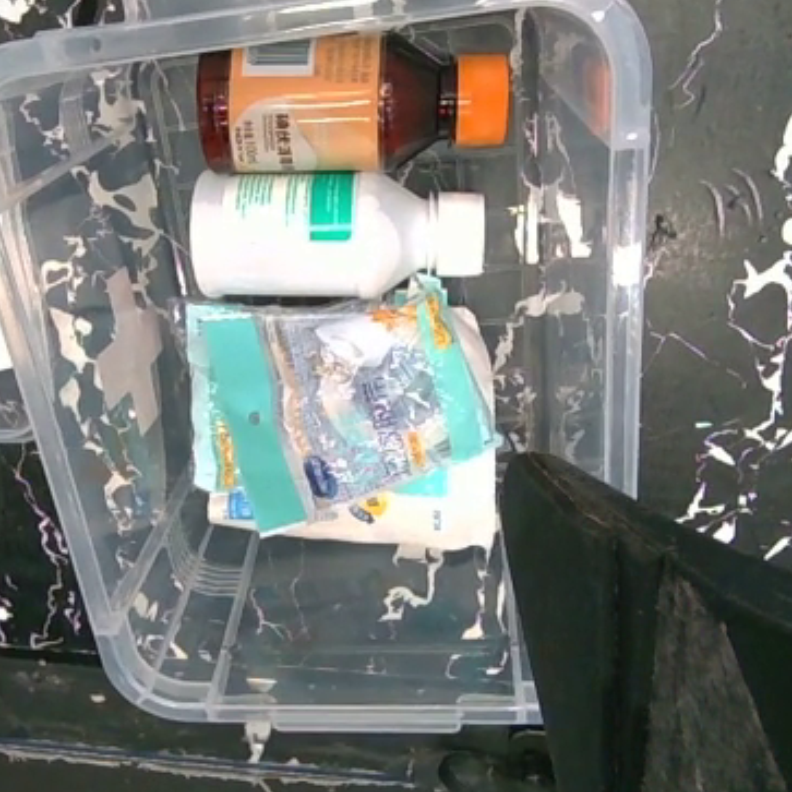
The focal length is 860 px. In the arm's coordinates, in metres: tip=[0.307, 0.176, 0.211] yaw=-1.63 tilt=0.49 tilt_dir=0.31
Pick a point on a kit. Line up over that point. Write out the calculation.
Kit: pixel (622, 254)
Where the gripper would land: (347, 235)
Offset right in the image ≈ 0.073 m
Offset up in the image ≈ 0.019 m, after correcting for the viewing angle (in raw pixels, the point is below the landing spot)
Image right, in the arm's axes = (cos(yaw), sin(yaw)) = (cos(-1.63), sin(-1.63)) = (-0.059, -0.998)
Image up, in the arm's axes = (-sin(yaw), cos(yaw)) = (0.998, -0.059)
Move = offset right × image right + offset up × image up = 0.073 × (-0.059, -0.998) + 0.019 × (0.998, -0.059) = (0.015, -0.074) m
New position = tip + move = (0.307, 0.176) + (0.015, -0.074) = (0.322, 0.102) m
Distance to move = √(0.015² + (-0.074)²) = 0.076 m
Lined up before the move (within 0.02 m)? 0.076 ≥ 0.02, so no
